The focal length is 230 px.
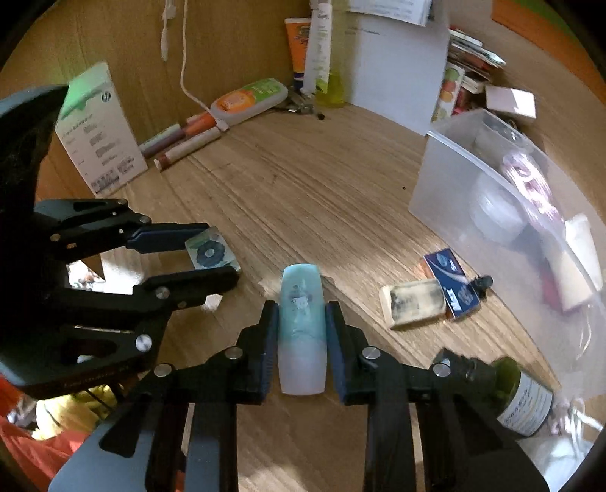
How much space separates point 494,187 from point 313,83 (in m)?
0.286

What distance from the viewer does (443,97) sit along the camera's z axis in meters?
0.194

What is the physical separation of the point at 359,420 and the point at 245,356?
0.067 meters

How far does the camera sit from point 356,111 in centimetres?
25.5

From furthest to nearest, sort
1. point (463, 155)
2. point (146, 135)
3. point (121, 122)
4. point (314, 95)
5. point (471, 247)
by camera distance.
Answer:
point (314, 95) > point (146, 135) > point (121, 122) > point (471, 247) > point (463, 155)

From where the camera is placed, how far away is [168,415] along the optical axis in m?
0.046

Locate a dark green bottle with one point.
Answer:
[519, 394]

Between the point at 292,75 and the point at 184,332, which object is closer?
the point at 184,332

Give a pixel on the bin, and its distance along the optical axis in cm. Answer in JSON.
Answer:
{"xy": [447, 189], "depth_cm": 12.5}

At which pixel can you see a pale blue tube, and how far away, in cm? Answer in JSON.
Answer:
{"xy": [302, 333], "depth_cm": 9.4}

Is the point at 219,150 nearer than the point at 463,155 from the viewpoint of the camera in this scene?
No

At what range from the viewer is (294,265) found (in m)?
0.121

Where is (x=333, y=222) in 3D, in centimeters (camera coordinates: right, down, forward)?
(2.1, -1.9, 15.4)

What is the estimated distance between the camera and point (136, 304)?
0.075m

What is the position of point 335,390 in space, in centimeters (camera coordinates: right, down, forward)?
(1.6, 6.7, 9.7)

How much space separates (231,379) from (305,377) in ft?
0.123

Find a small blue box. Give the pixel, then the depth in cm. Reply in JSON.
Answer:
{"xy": [453, 282], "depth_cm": 11.7}

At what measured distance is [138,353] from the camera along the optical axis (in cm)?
6.1

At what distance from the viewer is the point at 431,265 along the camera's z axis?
0.414 ft

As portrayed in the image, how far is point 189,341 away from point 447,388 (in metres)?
0.123

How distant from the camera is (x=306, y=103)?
0.258 metres
